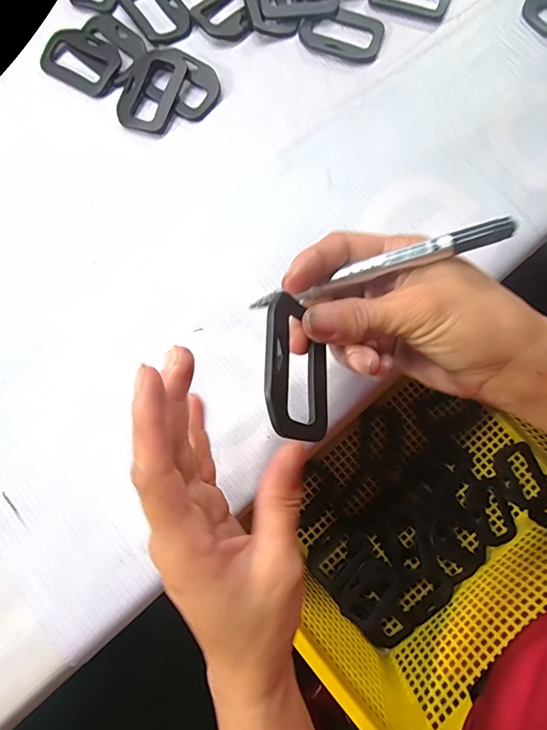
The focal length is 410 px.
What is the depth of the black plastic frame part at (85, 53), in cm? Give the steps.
Edges: (47, 43), (115, 77)
Actual span: about 5.7 cm
Span in the image = sqrt((115 - 47)^2 + (77 - 43)^2) = 76 px
Distance = focal length * actual span / span in the image = 410 * 5.7 / 76 = 30.8 cm
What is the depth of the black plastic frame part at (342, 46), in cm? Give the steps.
Edges: (302, 20), (381, 46)
Actual span: about 6.3 cm
Span in the image = sqrt((381 - 302)^2 + (46 - 20)^2) = 83 px
Distance = focal length * actual span / span in the image = 410 * 6.3 / 83 = 31.1 cm
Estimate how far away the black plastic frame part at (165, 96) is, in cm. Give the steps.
Edges: (169, 48), (137, 131)
Actual span: about 6.4 cm
Span in the image = sqrt((169 - 137)^2 + (131 - 48)^2) = 89 px
Distance = focal length * actual span / span in the image = 410 * 6.4 / 89 = 29.5 cm
